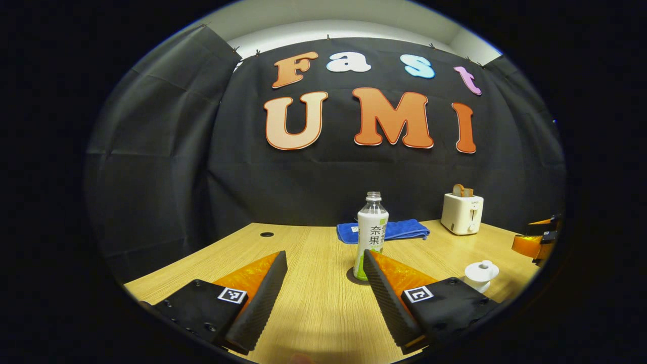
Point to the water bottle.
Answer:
[370, 233]

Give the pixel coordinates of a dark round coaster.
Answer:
(350,276)

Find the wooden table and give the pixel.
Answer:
[313,313]

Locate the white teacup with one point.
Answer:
(480, 275)

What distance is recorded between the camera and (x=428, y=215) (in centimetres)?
32.3
